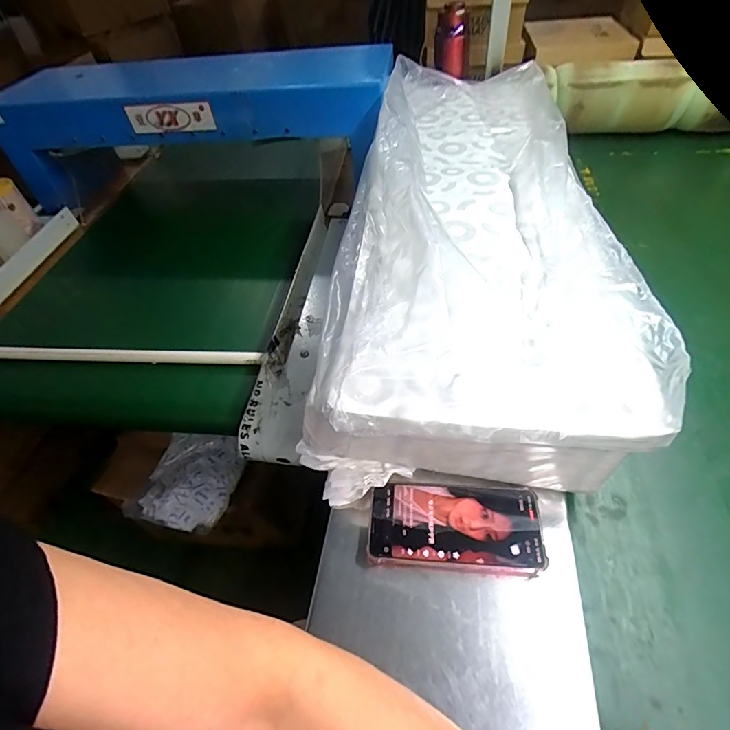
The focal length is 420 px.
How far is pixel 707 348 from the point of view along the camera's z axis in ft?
1.91

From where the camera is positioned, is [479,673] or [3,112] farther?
[3,112]

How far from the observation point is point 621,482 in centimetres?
46.6

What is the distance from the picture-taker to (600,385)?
1.245ft

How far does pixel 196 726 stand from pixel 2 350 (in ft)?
2.57

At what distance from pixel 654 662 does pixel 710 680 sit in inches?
1.59

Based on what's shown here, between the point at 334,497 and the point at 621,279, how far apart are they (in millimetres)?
354

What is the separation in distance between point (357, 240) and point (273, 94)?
0.56 meters

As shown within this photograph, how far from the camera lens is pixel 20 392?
0.72m

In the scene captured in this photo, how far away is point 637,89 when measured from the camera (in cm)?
93.6

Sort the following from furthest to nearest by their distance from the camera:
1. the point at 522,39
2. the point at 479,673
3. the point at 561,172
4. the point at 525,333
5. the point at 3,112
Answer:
1. the point at 522,39
2. the point at 3,112
3. the point at 561,172
4. the point at 525,333
5. the point at 479,673

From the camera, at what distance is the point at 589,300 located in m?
0.41

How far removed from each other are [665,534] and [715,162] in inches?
37.32

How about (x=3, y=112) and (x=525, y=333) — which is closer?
(x=525, y=333)

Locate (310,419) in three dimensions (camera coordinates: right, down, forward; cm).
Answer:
(-5.5, 5.5, 42.8)

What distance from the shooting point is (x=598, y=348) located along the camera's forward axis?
1.275 feet

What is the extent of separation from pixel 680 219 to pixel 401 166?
1.972 ft

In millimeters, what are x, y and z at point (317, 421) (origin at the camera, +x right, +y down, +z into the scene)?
(-47, 57, 427)

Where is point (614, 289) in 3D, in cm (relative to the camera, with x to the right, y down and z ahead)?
(23.2, -7.0, 39.4)

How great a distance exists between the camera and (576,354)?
400 millimetres

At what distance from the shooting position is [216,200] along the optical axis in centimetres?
102.7

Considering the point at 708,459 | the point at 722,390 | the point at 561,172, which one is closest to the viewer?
the point at 708,459

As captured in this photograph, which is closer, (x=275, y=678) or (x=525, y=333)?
(x=275, y=678)
